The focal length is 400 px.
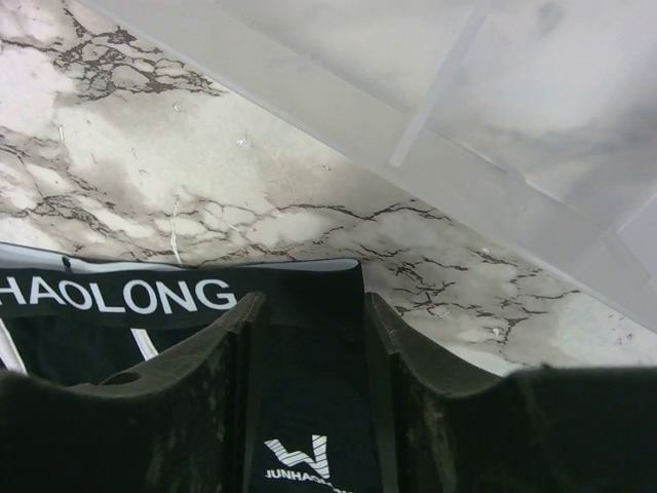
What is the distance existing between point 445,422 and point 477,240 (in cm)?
9.7

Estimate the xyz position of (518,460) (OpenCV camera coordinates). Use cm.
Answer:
(1.9, 2.1, 4.0)

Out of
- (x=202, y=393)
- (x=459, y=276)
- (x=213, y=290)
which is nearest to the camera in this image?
(x=202, y=393)

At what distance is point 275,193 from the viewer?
152 millimetres

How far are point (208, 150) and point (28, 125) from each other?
0.086 metres

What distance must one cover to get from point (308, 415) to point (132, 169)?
13.5 centimetres

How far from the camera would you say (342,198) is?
0.479 feet

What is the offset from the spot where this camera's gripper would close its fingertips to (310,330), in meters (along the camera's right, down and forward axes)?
(-0.003, 0.014, 0.018)

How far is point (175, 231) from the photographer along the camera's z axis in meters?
0.174

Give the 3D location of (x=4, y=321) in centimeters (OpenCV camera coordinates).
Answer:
(-18.0, 4.0, 21.9)

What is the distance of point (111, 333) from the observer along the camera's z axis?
0.205m

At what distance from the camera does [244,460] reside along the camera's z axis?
0.404ft

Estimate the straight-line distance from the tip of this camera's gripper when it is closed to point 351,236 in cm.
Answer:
2.8

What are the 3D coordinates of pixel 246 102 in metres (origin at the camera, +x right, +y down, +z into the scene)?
(-0.029, -0.051, 0.139)

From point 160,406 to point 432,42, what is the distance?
0.115 metres

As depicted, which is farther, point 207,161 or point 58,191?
point 58,191

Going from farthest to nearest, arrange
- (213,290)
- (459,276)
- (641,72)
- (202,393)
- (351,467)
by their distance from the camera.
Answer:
(351,467)
(213,290)
(459,276)
(641,72)
(202,393)

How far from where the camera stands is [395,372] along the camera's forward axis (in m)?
0.093

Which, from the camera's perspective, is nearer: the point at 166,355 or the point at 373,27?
the point at 166,355

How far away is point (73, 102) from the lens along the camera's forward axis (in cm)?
15.8

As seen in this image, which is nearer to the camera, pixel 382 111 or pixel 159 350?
pixel 382 111

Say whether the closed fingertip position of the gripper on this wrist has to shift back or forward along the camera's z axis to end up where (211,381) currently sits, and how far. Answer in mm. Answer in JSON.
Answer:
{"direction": "back", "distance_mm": 59}

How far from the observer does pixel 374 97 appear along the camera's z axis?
127mm

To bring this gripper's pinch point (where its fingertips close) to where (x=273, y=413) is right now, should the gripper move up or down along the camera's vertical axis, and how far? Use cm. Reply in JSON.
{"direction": "down", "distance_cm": 6.1}

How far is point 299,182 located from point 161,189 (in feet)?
0.200

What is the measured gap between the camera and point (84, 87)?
0.154m

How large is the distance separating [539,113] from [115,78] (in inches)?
5.78
